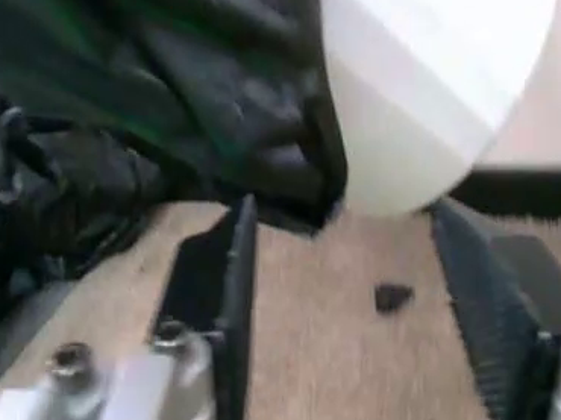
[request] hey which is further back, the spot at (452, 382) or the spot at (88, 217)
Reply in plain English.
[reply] Ranking the spot at (452, 382) and the spot at (88, 217) by depth, the farther comes out as the spot at (88, 217).
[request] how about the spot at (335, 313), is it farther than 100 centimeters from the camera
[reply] Nope.
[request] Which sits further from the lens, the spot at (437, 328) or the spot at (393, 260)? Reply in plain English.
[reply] Depth comparison of the spot at (393, 260) and the spot at (437, 328): the farther is the spot at (393, 260).
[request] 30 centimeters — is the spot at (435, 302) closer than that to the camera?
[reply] Nope.
